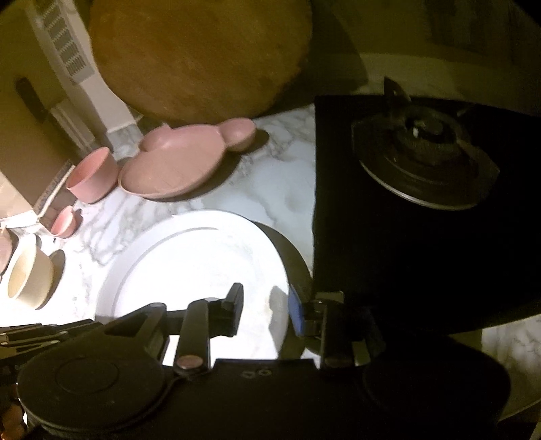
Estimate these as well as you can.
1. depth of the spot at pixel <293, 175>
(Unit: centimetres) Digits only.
31.2
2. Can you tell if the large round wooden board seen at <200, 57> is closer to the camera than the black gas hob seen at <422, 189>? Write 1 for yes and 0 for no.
0
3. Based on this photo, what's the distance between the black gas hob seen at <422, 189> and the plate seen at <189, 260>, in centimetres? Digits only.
25.9
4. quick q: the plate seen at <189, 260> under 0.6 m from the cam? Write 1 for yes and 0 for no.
1
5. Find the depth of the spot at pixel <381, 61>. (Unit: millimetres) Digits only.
395
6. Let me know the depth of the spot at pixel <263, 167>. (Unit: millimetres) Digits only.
334
